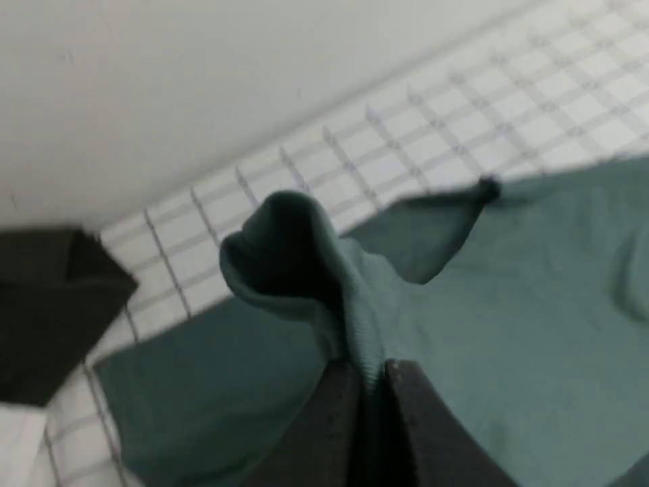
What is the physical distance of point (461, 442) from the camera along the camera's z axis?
8.3 centimetres

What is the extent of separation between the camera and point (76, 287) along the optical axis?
47.6 cm

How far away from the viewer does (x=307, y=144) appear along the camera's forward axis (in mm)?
544

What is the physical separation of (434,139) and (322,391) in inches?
17.56

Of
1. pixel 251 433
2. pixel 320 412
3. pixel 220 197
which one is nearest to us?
pixel 320 412

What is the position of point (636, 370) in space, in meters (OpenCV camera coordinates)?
(0.191, 0.078, 0.365)

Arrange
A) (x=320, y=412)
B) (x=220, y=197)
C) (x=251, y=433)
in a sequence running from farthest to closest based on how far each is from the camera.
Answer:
(x=220, y=197) → (x=251, y=433) → (x=320, y=412)

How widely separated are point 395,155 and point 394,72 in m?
0.104

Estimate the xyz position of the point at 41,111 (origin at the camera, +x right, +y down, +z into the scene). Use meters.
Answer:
(-0.210, -0.099, 0.472)

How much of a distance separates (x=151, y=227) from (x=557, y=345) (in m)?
0.341

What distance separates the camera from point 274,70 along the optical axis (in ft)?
1.741

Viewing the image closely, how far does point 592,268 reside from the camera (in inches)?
16.24

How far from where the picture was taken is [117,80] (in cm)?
48.0

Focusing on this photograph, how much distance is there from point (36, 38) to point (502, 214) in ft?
1.142

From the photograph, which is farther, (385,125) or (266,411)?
(385,125)

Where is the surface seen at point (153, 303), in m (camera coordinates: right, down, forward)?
(-0.135, 0.048, 0.495)

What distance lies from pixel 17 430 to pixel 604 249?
1.419 ft

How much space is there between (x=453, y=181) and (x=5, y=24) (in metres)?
0.335

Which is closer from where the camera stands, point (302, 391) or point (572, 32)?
point (302, 391)

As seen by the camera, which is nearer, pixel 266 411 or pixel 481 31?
pixel 266 411

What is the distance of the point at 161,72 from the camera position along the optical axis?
0.489 m

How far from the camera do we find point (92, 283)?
482 mm

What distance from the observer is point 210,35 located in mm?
483
